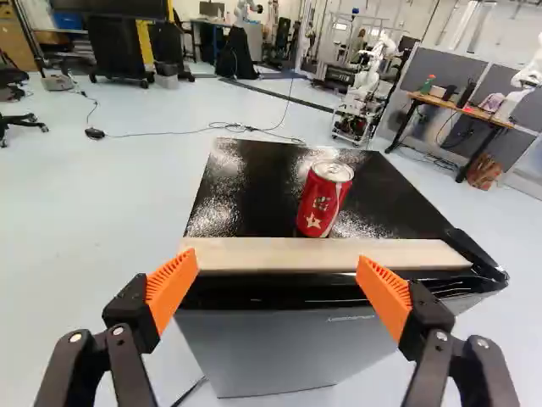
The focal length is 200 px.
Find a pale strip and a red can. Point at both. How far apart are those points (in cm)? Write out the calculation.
Pale strip: at (218, 254), depth ≈ 27.7 cm
Red can: at (328, 182), depth ≈ 23.9 cm
Offset in the image plane ≈ 16.8 cm
Depth offset = 27.7 − 23.9 = 3.8 cm
Straight-line distance = √(offset in the image plane² + depth offset²) = √(16.8² + 3.8²) = 17.2 cm
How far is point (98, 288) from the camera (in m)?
0.92
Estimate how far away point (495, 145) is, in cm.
247.6
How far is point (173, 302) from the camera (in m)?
0.14
